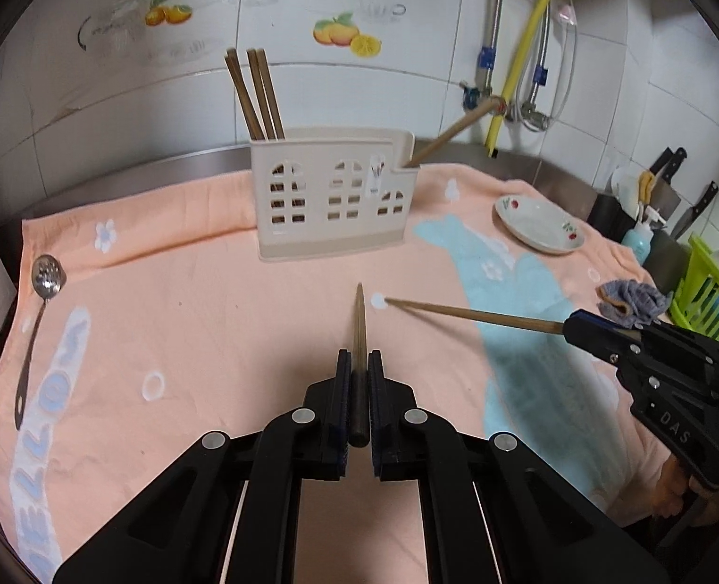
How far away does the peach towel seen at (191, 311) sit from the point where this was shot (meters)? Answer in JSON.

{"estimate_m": 0.258}

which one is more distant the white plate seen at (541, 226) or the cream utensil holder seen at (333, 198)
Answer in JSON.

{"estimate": "white plate"}

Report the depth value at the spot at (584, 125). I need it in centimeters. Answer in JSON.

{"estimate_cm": 40.8}

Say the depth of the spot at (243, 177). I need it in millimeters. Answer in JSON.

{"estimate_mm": 333}

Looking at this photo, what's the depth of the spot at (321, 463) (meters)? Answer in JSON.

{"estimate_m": 0.068}

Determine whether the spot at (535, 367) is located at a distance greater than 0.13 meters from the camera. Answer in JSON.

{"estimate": true}

